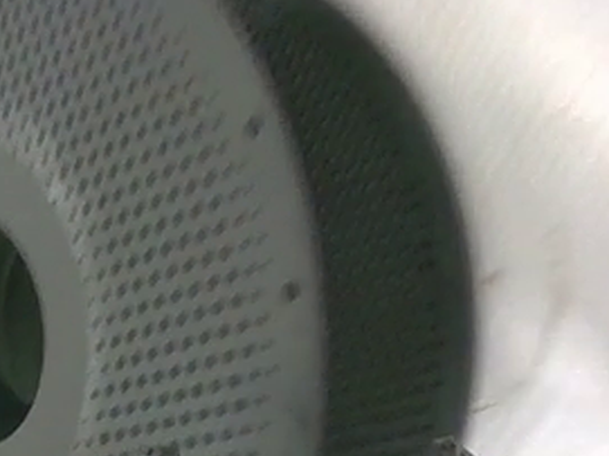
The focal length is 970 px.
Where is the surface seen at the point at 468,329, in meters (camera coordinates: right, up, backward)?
(0.037, -0.023, -0.222)

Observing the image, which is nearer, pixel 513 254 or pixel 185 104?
pixel 185 104

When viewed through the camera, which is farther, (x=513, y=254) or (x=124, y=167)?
(x=513, y=254)

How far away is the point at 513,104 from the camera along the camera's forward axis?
218 mm

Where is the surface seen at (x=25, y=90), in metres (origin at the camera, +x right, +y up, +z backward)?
(-0.059, 0.029, -0.208)

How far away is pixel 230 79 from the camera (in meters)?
0.18

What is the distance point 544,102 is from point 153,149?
0.09 metres

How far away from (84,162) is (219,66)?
39mm

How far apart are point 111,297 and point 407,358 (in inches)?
2.77

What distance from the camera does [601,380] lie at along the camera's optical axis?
0.20 metres

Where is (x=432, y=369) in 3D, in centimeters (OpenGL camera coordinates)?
(2.9, -3.3, -22.2)

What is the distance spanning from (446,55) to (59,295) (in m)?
0.10

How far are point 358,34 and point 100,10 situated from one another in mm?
71

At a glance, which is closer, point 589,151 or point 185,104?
point 185,104

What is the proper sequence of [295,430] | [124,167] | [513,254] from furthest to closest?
[513,254] → [124,167] → [295,430]

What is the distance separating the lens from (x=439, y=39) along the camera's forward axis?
229 millimetres

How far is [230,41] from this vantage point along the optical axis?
17.7 cm

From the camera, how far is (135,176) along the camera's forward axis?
0.19 metres

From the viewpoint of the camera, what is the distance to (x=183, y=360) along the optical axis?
18.2 cm

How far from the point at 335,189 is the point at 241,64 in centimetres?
5.9

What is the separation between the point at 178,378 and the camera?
18.3cm

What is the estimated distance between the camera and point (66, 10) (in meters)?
0.20

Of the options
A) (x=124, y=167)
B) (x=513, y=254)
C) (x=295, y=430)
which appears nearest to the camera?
(x=295, y=430)
